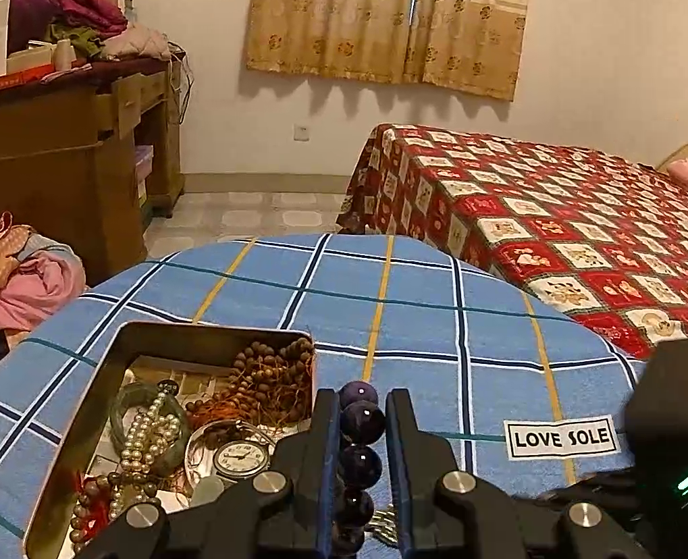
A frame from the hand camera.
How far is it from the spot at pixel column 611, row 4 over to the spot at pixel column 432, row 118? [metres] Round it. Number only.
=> 1.5
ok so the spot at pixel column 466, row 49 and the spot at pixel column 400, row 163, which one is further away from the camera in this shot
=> spot at pixel column 466, row 49
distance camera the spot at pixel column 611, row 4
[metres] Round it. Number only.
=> 1.8
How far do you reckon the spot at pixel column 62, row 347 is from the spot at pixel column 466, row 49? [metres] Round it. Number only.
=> 2.3
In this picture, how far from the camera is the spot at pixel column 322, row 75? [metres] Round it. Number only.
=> 1.9
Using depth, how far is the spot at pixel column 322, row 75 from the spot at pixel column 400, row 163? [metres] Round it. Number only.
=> 1.1
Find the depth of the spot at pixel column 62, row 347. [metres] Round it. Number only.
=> 0.3
